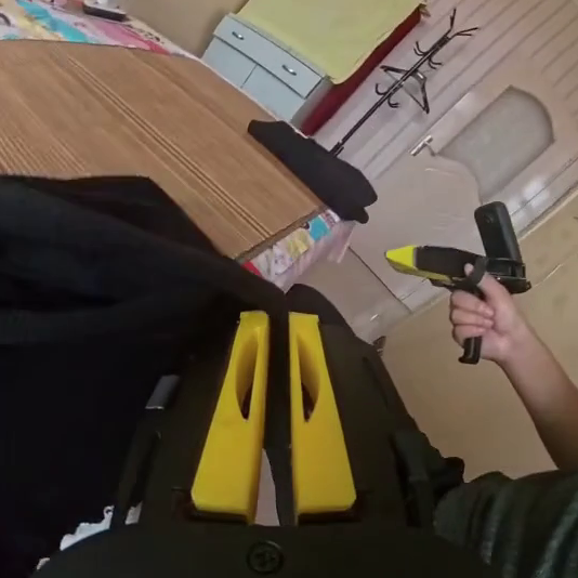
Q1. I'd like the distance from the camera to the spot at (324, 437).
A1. 7.2 cm

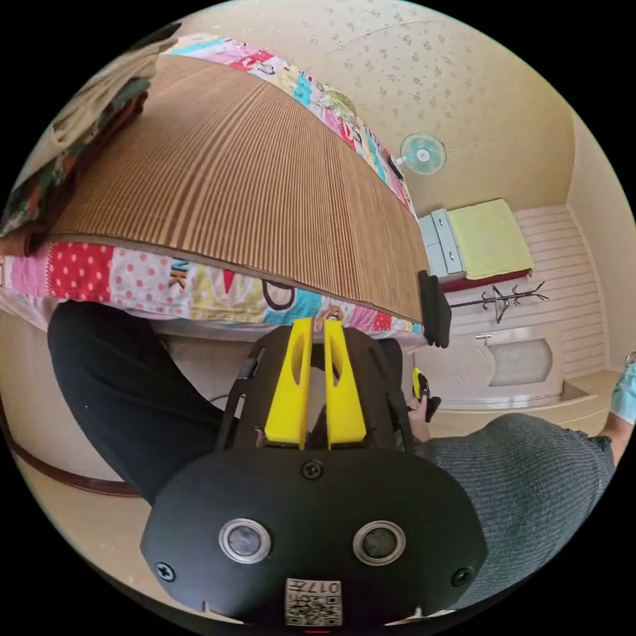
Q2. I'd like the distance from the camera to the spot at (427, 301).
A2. 85.0 cm

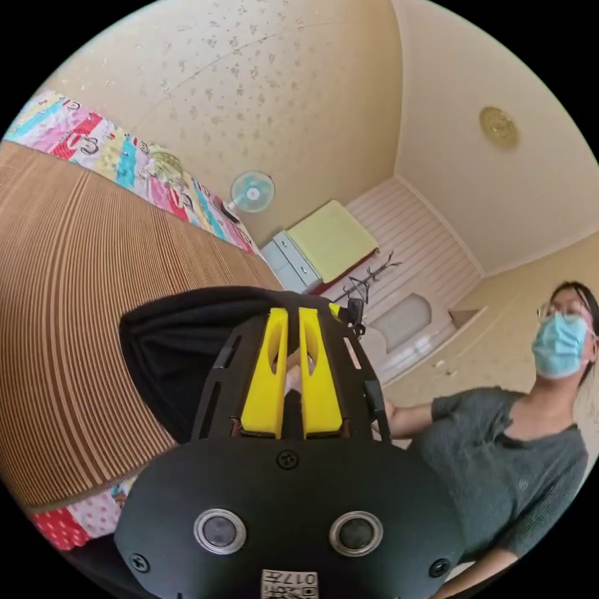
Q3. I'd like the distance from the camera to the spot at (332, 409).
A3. 6.4 cm

